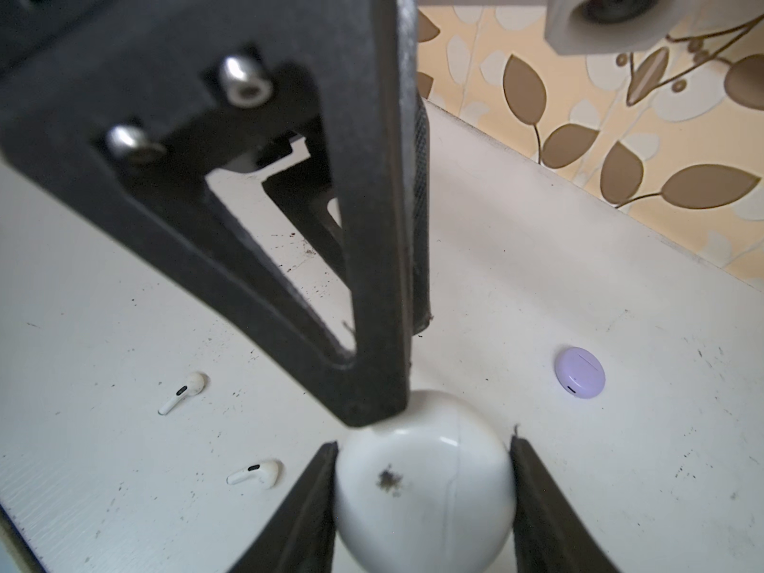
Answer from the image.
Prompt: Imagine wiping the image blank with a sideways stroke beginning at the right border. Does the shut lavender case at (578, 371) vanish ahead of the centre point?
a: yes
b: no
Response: a: yes

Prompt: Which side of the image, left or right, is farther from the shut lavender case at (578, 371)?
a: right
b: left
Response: b: left

